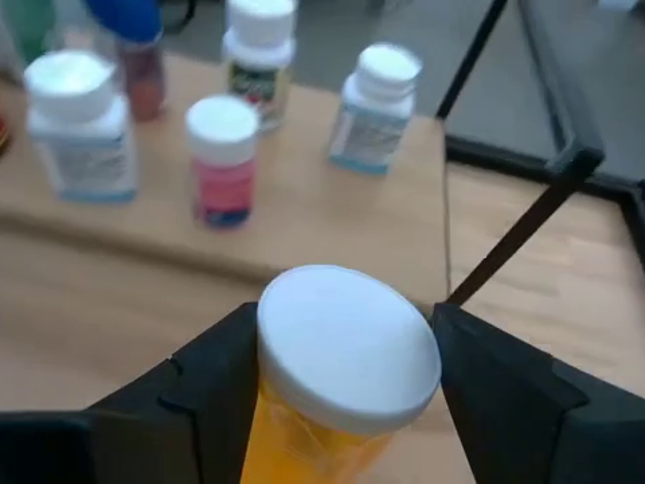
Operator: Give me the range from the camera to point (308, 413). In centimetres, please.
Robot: Approximately 8.7 cm.
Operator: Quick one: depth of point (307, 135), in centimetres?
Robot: Approximately 35.8 cm.
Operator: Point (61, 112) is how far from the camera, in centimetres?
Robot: Approximately 22.1 cm.
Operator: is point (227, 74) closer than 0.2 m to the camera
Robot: Nope.
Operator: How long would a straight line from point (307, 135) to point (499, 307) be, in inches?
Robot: Approximately 8.2 in.
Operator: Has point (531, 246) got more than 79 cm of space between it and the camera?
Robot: Nope.
